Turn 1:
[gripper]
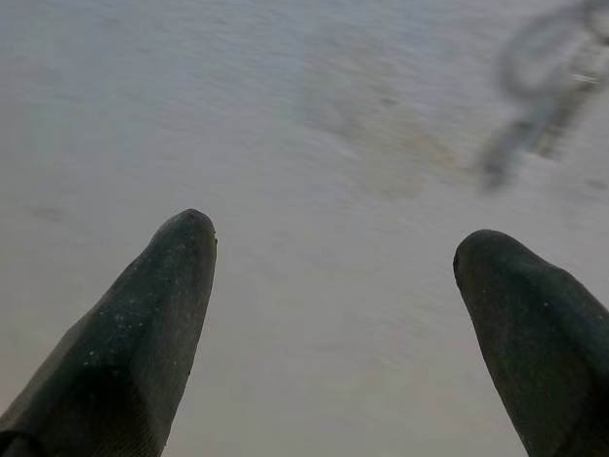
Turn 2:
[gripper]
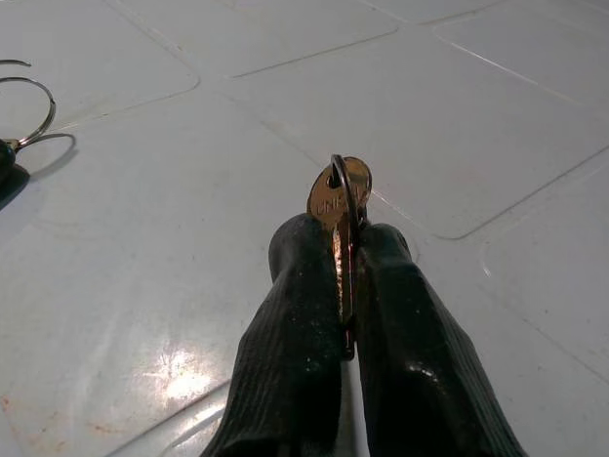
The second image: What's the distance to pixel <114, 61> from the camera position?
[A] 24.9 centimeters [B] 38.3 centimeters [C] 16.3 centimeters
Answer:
[C] 16.3 centimeters
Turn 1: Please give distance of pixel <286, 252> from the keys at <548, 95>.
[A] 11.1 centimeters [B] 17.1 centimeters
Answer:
[B] 17.1 centimeters
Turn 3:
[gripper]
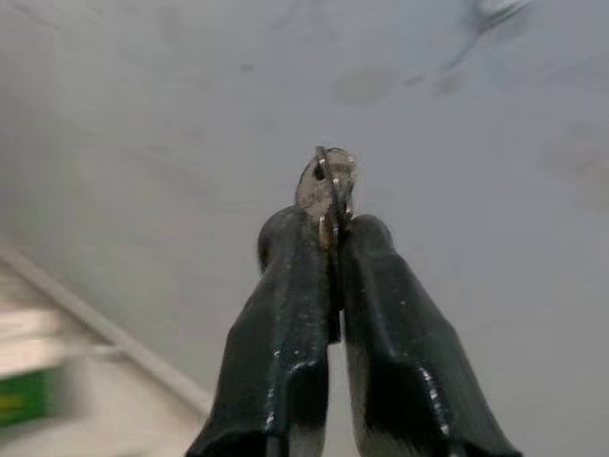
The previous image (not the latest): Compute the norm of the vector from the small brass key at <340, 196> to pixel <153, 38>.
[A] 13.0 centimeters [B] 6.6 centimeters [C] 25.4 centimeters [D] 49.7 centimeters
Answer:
[A] 13.0 centimeters
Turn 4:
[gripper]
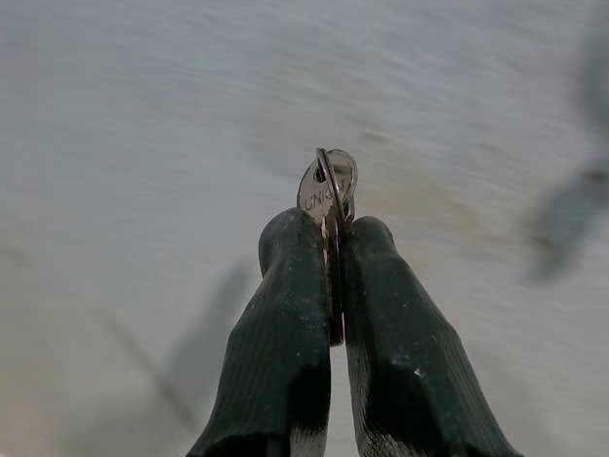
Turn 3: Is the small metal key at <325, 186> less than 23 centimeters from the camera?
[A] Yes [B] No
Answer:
[A] Yes
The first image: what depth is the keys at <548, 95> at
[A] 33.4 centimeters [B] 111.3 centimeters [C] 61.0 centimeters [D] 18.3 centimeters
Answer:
[D] 18.3 centimeters
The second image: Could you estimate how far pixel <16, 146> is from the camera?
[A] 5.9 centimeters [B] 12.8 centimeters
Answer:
[B] 12.8 centimeters
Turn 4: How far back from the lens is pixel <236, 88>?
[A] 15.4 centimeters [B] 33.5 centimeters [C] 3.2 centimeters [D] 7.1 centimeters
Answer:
[A] 15.4 centimeters
